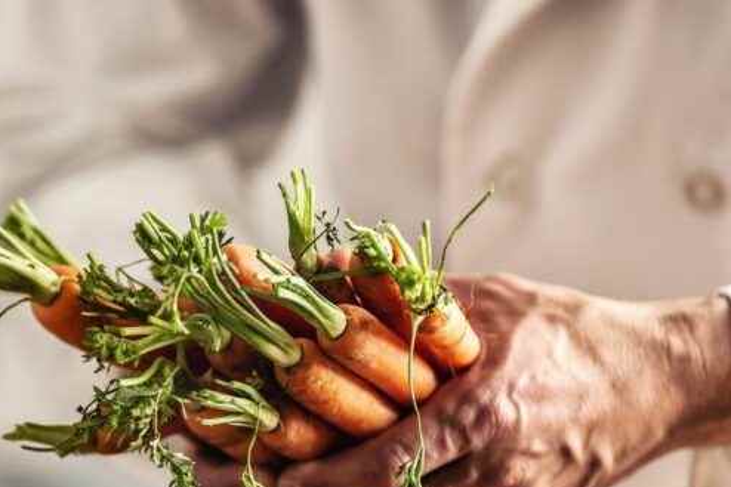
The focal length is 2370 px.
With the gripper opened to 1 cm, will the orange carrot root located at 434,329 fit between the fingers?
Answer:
No.
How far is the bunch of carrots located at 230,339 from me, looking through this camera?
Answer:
About 92.3 cm.
